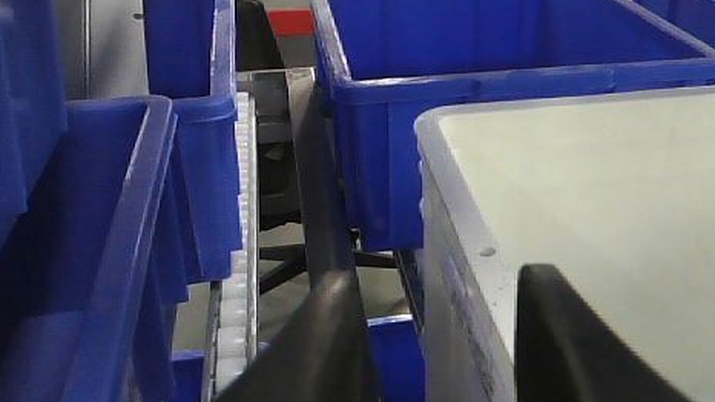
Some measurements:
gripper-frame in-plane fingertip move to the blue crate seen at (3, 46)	228 mm to the left; 37 mm down
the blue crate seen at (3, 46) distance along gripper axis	301 mm
